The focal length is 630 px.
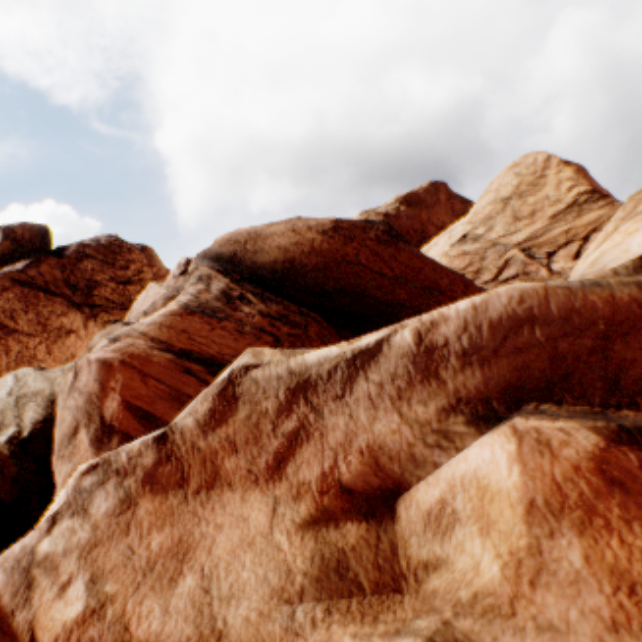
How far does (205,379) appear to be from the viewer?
998 centimetres

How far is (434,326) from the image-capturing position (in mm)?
4529

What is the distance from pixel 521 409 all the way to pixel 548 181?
45.9 metres

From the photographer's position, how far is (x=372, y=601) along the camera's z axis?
4032 millimetres

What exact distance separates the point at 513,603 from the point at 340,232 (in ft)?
34.5

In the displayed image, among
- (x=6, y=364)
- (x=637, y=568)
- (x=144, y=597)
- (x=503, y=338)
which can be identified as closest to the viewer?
(x=637, y=568)

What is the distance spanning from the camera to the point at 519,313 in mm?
4199

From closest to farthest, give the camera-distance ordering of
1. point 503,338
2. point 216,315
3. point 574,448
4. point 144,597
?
point 574,448 → point 503,338 → point 144,597 → point 216,315

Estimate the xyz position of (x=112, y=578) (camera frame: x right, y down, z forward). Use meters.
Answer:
(-1.69, 2.09, 4.72)

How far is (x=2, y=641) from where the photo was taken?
15.3 feet

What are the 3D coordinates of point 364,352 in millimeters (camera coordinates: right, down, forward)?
(319, 268, 4831)

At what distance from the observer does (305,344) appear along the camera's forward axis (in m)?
11.4

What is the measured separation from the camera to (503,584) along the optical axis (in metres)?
3.22

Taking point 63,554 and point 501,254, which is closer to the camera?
point 63,554

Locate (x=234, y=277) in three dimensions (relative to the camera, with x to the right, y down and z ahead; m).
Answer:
(-1.72, -0.76, 12.65)

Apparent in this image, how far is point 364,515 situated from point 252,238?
380 inches

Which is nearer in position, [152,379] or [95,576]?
[95,576]

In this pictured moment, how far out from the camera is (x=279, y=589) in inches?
168

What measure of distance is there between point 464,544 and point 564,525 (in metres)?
0.65

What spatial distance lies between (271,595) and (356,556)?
0.68 m

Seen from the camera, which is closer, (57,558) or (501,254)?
(57,558)

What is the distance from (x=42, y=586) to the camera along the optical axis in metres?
4.94

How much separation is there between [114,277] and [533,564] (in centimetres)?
3904
